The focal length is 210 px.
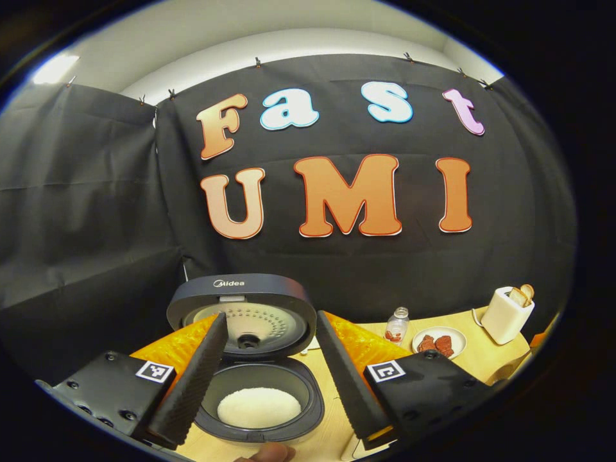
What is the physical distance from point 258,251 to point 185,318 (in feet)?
1.92

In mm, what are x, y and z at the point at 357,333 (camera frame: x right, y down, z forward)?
(34, 71, 111)

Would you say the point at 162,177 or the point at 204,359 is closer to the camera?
the point at 204,359

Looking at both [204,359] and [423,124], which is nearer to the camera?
[204,359]

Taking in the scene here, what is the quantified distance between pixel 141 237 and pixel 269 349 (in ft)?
2.53

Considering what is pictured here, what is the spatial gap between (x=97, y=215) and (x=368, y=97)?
3.768 feet

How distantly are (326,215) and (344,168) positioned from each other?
7.84 inches

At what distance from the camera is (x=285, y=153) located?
0.72 meters

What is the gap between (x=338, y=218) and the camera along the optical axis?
70.5 cm

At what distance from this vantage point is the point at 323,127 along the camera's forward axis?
2.188ft

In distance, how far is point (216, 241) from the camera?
3.006ft

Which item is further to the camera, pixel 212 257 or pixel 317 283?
pixel 212 257

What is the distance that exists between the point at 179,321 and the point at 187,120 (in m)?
1.08

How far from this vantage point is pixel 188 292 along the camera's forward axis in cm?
21.7

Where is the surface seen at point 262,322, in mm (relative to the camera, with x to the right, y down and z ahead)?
(-68, 169, 297)

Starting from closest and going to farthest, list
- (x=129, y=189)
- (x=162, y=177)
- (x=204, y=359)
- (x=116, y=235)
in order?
(x=204, y=359), (x=116, y=235), (x=129, y=189), (x=162, y=177)

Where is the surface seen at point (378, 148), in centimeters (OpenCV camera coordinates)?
(25.8, -32.0, 63.7)

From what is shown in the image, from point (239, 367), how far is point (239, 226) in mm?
643

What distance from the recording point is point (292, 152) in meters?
0.71

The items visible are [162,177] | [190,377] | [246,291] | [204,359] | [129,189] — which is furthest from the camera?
[162,177]

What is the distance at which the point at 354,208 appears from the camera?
2.252ft

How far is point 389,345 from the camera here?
94 mm

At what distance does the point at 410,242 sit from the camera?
2.174ft
